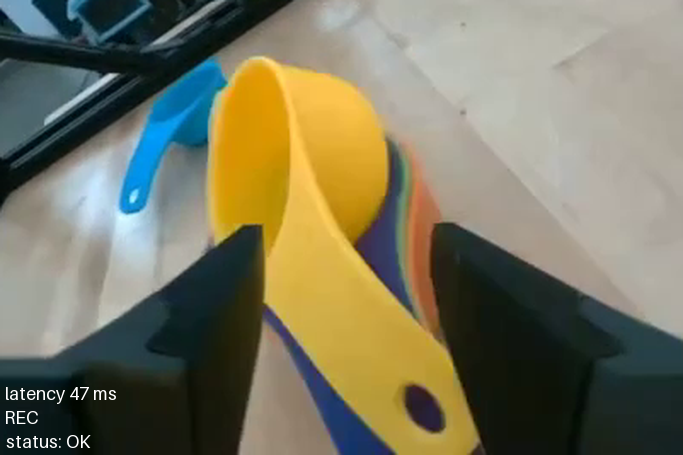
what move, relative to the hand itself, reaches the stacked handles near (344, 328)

right: 0.1 inches, down: 1.0 inches, forward: 0.2 inches

